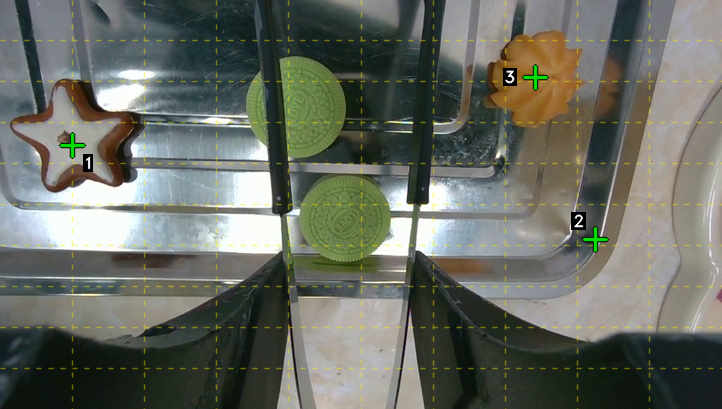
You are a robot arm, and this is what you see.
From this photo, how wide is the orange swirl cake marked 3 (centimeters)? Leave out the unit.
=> 3.8
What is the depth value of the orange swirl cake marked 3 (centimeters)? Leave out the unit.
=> 16.6
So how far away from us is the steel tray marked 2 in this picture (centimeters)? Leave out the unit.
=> 19.2
